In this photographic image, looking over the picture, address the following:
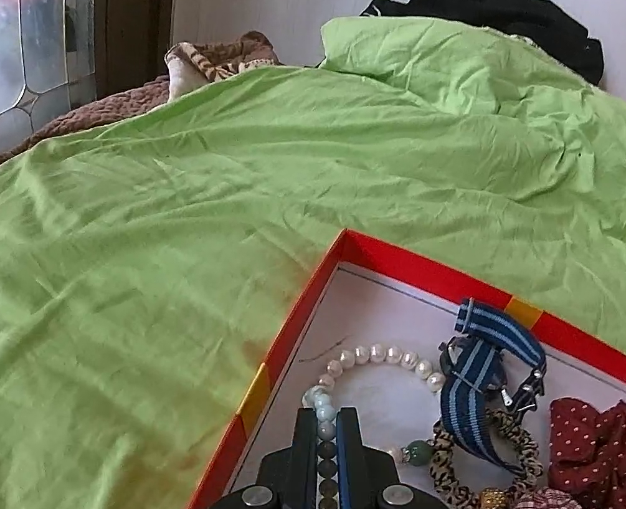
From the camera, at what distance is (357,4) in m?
0.731

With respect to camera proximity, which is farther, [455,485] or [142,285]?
[142,285]

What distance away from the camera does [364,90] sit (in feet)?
1.459

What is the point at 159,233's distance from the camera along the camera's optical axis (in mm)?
230

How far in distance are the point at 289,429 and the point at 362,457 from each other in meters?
0.071

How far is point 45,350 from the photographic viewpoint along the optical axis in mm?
151

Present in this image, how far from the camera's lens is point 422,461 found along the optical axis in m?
0.143

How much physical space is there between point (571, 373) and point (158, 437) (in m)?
0.249

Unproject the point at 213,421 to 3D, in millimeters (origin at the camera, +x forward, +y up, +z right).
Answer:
(152, -71, -44)

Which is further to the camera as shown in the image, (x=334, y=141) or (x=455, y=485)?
(x=334, y=141)

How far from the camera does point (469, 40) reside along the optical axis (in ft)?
1.461

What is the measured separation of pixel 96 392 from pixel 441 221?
0.923ft

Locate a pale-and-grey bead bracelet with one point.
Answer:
[325, 403]

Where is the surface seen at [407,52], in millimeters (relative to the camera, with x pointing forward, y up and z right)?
(481, 293, 127)

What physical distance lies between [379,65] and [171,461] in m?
0.537

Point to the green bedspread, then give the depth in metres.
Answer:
(94, 253), 0.206 metres

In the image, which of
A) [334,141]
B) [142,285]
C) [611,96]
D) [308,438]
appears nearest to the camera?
[308,438]

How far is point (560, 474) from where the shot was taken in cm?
13.0

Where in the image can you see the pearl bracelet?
(381, 356)

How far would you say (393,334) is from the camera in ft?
0.672
